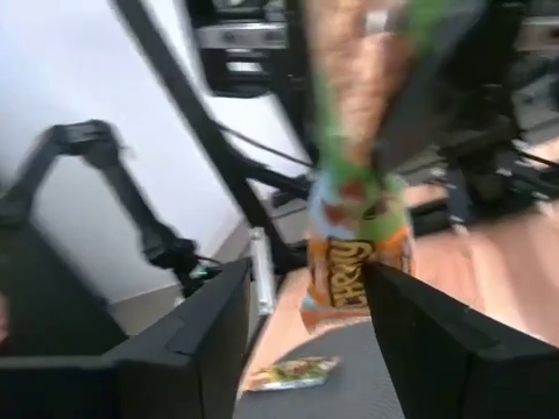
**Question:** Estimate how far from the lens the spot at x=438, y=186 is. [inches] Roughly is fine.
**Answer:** Approximately 27 inches.

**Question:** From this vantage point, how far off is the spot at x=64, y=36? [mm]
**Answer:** Approximately 2615 millimeters.

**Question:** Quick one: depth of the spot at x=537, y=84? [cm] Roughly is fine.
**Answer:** Approximately 15 centimeters.

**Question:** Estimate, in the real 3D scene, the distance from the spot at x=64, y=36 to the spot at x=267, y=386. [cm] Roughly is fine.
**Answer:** Approximately 297 centimeters.

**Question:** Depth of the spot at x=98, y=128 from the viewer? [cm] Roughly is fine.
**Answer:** Approximately 73 centimeters.

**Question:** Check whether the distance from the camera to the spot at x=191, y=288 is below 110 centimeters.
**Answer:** Yes.

